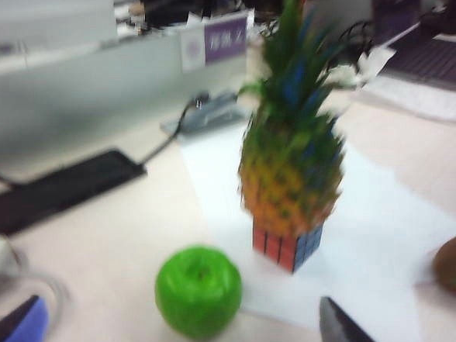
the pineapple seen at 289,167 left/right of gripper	Right.
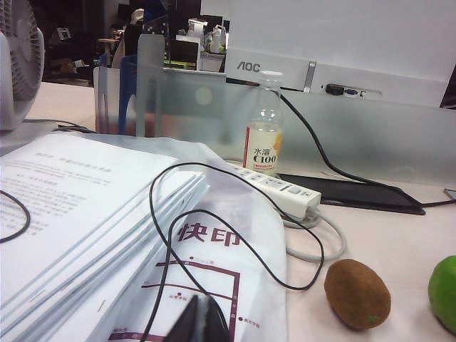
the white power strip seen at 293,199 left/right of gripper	Right.
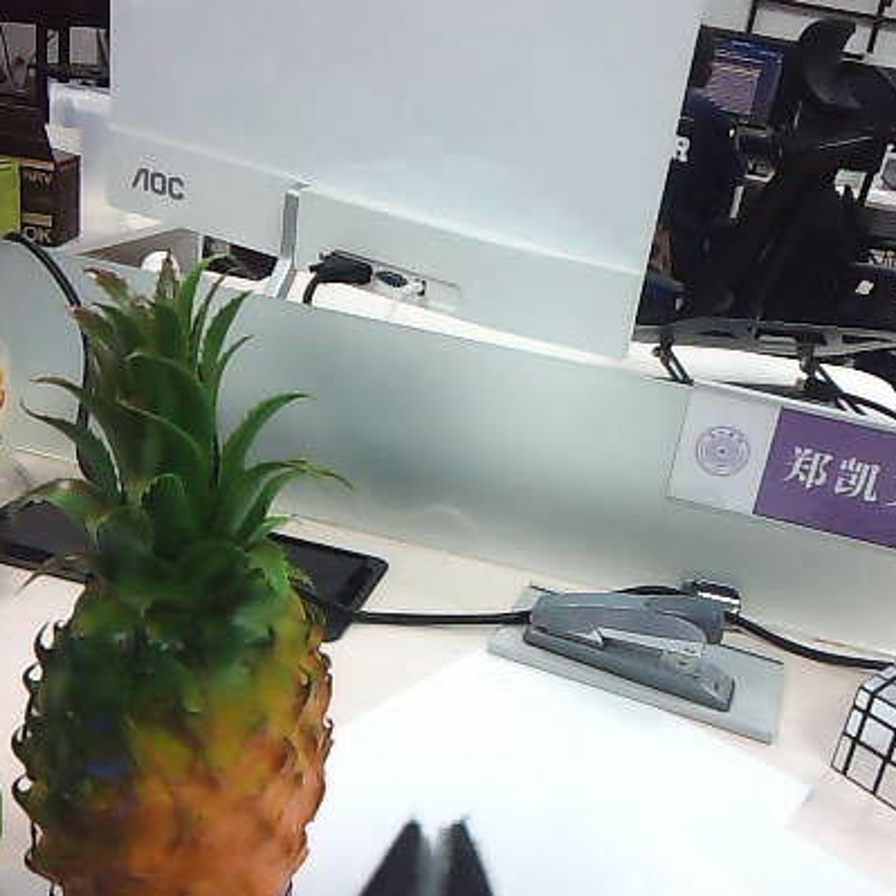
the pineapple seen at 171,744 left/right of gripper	Left.
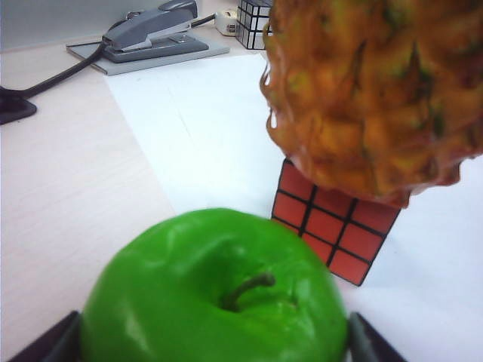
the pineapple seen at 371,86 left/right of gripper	Right.
